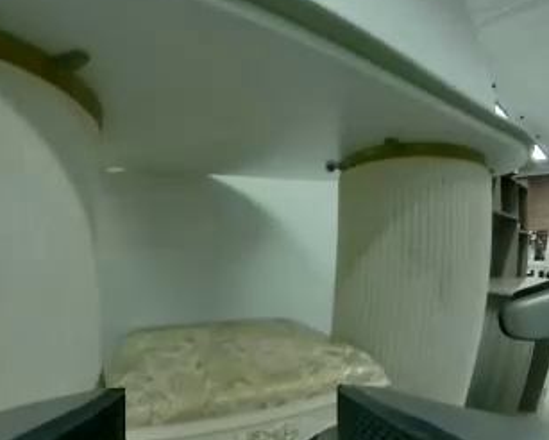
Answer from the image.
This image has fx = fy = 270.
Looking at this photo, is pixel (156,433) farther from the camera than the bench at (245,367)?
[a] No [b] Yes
a

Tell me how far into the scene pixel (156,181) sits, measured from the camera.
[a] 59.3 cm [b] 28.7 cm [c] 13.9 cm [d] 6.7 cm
a

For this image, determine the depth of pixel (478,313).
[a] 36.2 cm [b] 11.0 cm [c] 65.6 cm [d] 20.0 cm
a

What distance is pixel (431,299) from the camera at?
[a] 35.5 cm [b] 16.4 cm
a

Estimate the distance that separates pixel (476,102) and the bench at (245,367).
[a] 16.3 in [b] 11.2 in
a

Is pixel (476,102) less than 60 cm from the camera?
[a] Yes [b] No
a

